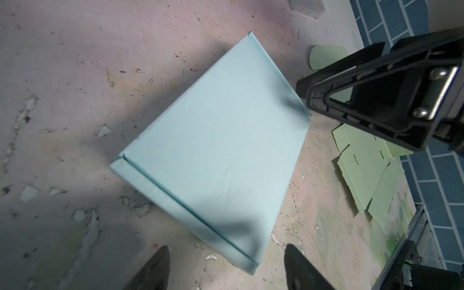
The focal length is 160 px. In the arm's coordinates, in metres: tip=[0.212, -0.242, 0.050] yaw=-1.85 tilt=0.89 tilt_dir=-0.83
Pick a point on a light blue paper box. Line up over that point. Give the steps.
Light blue paper box: pixel (210, 162)
Spot straight below the gripper: (224, 252)
Gap right in the picture ≈ -0.010 m
Gap up in the picture ≈ 0.048 m
Picture right, in the arm's axes = (cos(yaw), sin(yaw)) = (cos(-1.85), sin(-1.85)) = (-0.276, -0.961)
Picture up, in the arm's axes = (-sin(yaw), cos(yaw)) = (0.961, -0.276)
Move = gap right × picture right + gap up × picture up = -0.010 × (-0.276, -0.961) + 0.048 × (0.961, -0.276) = (0.049, -0.004) m
Target = tip + move = (0.212, -0.242) + (0.049, -0.004) = (0.261, -0.246) m
Length of the move = √(0.049² + (-0.004)²) = 0.049 m
Lined up already (within 0.02 m)? 0.049 ≥ 0.02, so no
